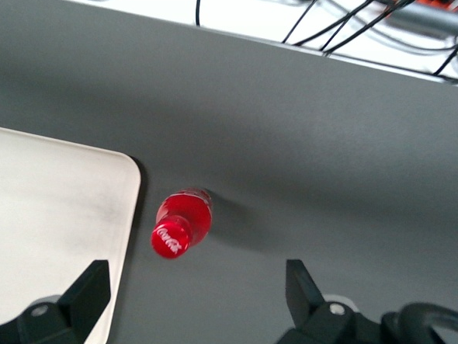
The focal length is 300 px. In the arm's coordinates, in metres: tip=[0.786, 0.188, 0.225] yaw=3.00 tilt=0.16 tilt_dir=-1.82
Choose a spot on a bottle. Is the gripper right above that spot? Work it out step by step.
Bottle: at (184, 223)
Where the gripper would land: (200, 230)
Offset right in the image ~ -0.011 m
Offset up in the image ~ 0.012 m
Image right, in the arm's axes = (cos(yaw), sin(yaw)) = (cos(3.00), sin(3.00)) = (-0.990, 0.141)
Image up, in the arm's axes = (-sin(yaw), cos(yaw)) = (-0.141, -0.990)
Move = offset right * image right + offset up * image up = -0.011 * (-0.990, 0.141) + 0.012 * (-0.141, -0.990) = (0.009, -0.013) m
Goal = tip + move = (0.786, 0.188) + (0.009, -0.013) = (0.795, 0.175) m
Length of the move = sqrt(0.009**2 + (-0.013)**2) = 0.016 m
Lined up (within 0.02 m)? 0.016 < 0.02, so yes
